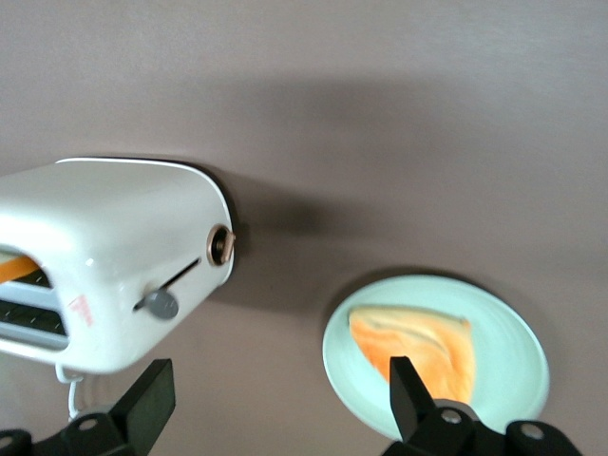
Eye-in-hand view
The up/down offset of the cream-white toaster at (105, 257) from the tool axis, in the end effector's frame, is one inch up.
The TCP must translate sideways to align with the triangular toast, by four inches to the right.
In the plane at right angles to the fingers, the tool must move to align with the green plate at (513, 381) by eight inches to the right and four inches down.
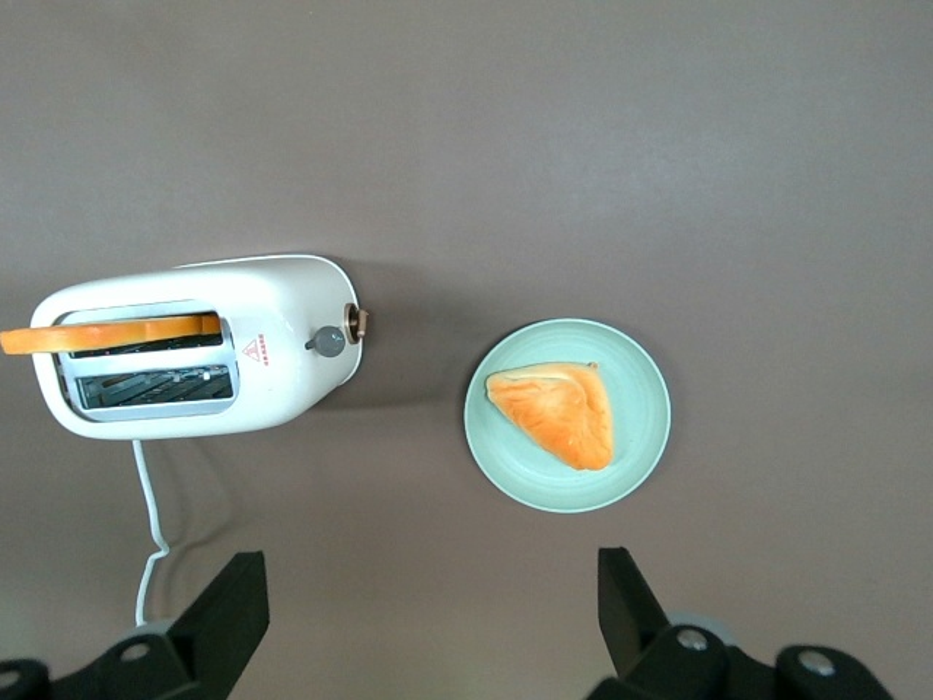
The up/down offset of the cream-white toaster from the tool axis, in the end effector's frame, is one inch up.
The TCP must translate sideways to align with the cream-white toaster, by eight inches to the left.
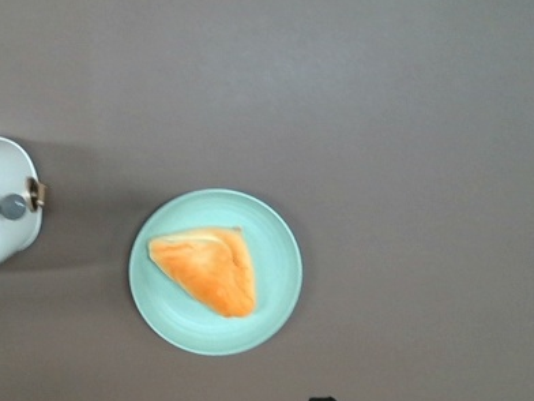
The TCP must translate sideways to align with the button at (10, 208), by six inches to the left.
